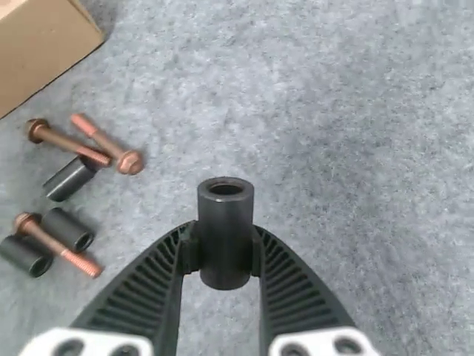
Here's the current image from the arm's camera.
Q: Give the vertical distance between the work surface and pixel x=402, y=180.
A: ~0 millimeters.
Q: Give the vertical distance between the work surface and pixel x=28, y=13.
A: ~62 millimeters.
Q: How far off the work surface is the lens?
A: ~233 millimeters.
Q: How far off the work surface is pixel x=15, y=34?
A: ~55 millimeters.
